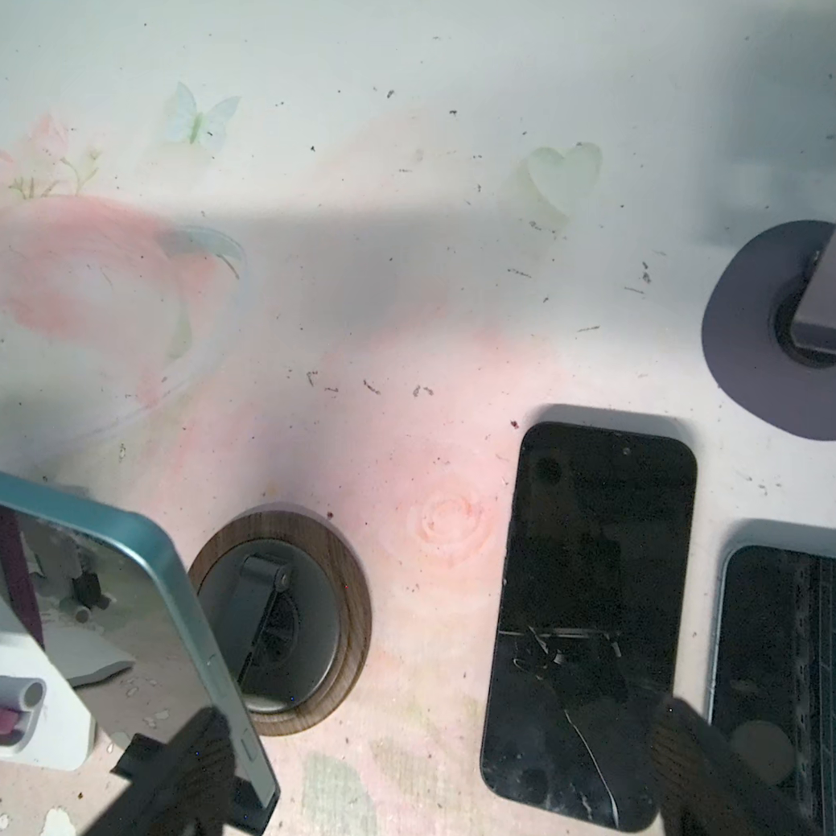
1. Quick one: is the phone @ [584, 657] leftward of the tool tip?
No.
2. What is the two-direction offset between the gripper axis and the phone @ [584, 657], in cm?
Right: 6.3 cm, then down: 9.6 cm.
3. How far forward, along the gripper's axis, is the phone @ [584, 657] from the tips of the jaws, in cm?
9.8 cm.
